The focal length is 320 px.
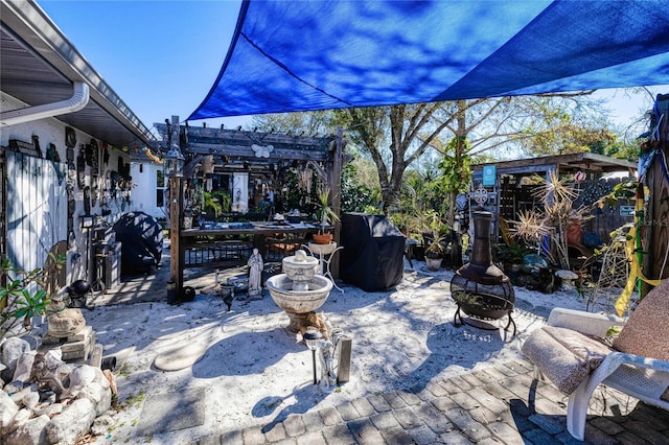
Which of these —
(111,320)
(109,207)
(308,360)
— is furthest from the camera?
(109,207)

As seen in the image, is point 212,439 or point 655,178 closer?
point 212,439

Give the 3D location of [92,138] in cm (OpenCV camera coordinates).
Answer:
(-430, -149, 563)

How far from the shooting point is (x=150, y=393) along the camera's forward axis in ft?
8.56

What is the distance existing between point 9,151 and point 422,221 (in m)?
7.65

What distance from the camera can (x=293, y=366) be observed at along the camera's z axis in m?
3.09

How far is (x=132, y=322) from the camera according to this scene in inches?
161

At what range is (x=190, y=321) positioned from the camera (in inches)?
165

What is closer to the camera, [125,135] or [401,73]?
[401,73]

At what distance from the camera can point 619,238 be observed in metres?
3.16

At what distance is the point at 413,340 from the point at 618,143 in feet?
56.4

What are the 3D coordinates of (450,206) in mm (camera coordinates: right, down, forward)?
(2846, -399, 7812)

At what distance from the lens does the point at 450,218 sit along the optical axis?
25.5ft

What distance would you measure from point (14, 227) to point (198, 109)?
90.8 inches

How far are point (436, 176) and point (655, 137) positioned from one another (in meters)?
8.75

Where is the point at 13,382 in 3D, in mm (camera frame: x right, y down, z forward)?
(-2267, 1132, 2236)

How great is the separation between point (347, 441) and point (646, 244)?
2935 millimetres

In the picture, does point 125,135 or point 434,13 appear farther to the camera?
point 125,135

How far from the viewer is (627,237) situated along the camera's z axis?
9.20ft

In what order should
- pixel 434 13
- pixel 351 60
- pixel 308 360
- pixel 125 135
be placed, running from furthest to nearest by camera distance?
1. pixel 125 135
2. pixel 308 360
3. pixel 351 60
4. pixel 434 13

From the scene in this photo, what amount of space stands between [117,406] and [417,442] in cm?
222

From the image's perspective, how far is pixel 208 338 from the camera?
3.68 m

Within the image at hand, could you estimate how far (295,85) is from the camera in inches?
91.0
